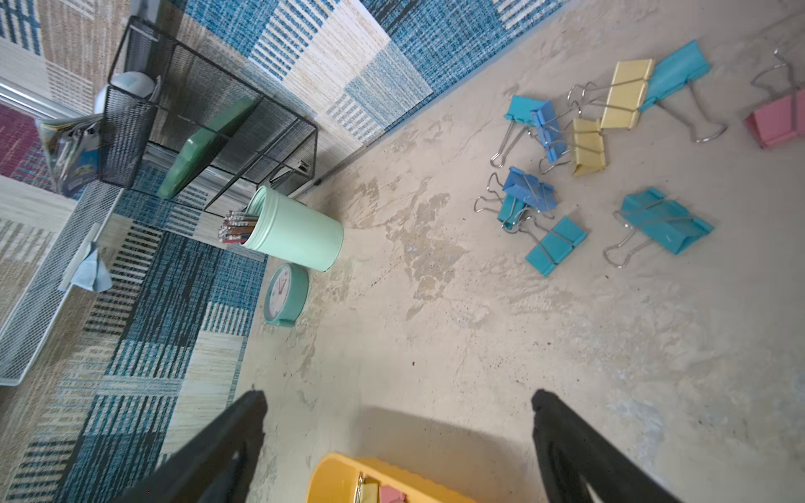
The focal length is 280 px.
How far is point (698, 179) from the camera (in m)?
0.220
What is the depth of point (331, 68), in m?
0.498
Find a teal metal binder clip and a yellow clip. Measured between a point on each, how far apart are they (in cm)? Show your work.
Teal metal binder clip: at (686, 65), depth: about 23.8 cm
Yellow clip: at (633, 72), depth: about 24.2 cm
Offset in the image plane: about 4.1 cm
Depth offset = 24.2 - 23.8 = 0.4 cm
Distance = sqrt(offset in the image plane^2 + depth offset^2) = sqrt(4.1^2 + 0.4^2) = 4.1 cm
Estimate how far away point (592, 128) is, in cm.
27.8
